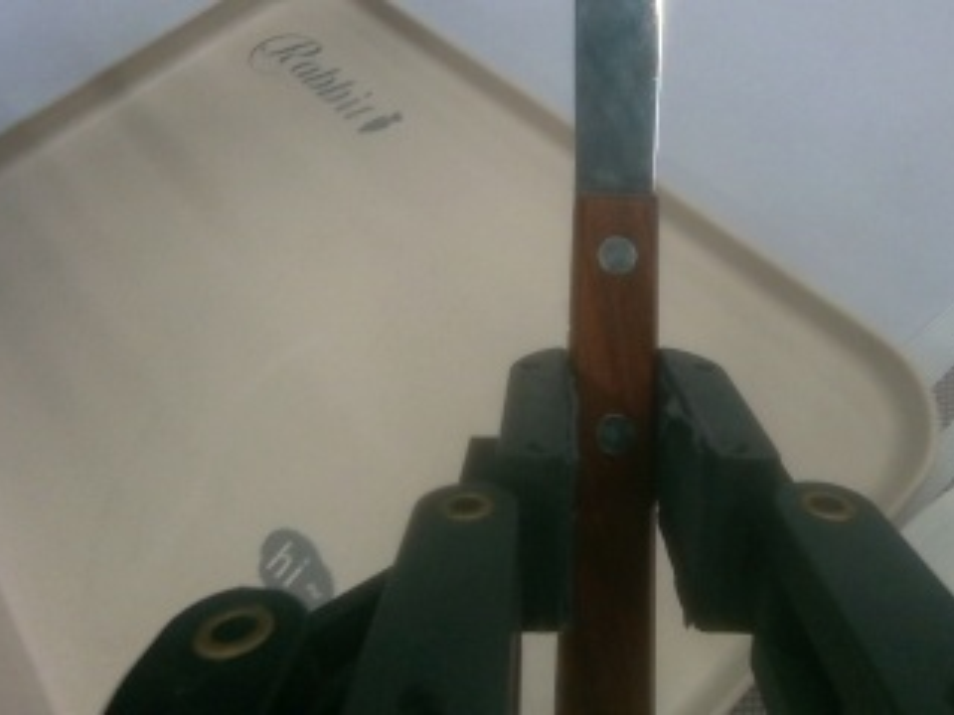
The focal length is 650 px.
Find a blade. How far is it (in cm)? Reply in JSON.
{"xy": [603, 55], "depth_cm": 8.6}
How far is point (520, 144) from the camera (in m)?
0.272
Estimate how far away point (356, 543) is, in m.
0.205
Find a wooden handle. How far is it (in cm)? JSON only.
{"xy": [609, 636], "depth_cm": 8.6}
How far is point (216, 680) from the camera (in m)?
0.052
